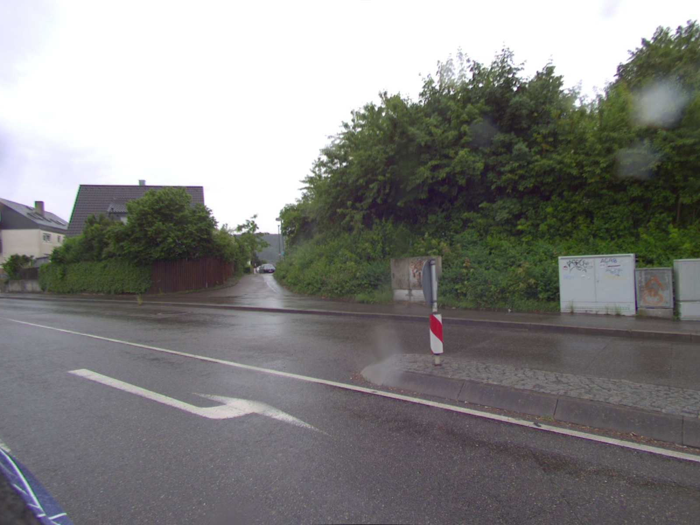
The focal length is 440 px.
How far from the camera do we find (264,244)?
160 ft

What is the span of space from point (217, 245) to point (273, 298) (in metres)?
6.89

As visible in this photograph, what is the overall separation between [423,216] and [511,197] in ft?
11.7

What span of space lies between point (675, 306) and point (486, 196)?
7.49m

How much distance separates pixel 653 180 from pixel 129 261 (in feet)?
77.5

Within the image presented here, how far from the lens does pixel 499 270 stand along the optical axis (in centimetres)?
1363

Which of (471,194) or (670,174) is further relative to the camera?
(471,194)

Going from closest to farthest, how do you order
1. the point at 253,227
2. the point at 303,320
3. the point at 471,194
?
the point at 303,320 → the point at 471,194 → the point at 253,227

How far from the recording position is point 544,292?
489 inches

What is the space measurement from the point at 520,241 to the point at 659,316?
5175 mm

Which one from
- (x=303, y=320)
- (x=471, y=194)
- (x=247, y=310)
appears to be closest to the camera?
(x=303, y=320)

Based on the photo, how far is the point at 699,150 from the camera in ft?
41.3

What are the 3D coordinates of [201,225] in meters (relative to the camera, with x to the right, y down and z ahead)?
(-7.72, -1.89, 23.13)

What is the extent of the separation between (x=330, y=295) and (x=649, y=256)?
36.0ft

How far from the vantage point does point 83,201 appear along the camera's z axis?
3858 centimetres

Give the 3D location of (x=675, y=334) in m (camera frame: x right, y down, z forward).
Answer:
(6.38, 1.37, 8.30)

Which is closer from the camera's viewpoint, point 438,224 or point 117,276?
point 438,224

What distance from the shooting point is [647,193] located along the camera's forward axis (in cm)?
1338

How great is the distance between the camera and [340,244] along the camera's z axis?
1962 centimetres

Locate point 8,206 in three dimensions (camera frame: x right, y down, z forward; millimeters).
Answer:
(-44706, -7129, 59178)

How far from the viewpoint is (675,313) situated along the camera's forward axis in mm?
10289

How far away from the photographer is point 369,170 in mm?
17766
